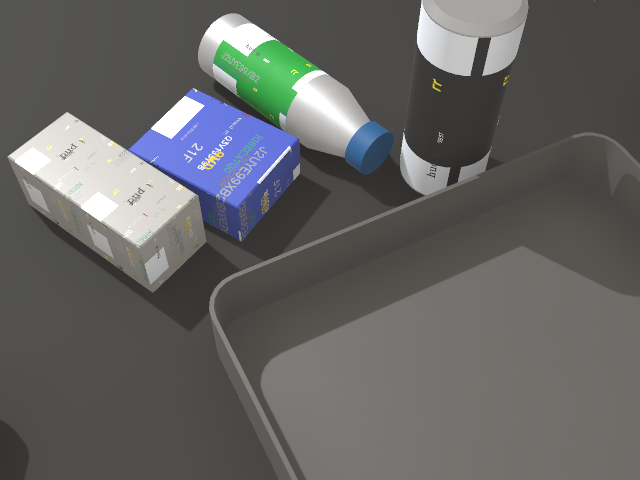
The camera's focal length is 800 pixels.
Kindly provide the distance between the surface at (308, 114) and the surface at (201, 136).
0.07 m
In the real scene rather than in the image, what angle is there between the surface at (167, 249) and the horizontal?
90 degrees
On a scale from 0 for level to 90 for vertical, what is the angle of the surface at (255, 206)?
90 degrees
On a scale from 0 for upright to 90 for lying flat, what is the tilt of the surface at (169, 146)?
90 degrees
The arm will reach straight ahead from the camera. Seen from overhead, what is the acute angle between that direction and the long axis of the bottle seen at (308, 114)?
46 degrees
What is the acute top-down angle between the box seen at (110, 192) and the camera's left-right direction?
37 degrees
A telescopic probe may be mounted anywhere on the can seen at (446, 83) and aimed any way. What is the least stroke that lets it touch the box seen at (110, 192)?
0.13 m
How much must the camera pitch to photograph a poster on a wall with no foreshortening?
54 degrees
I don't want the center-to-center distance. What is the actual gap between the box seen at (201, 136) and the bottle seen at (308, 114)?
0.01 m
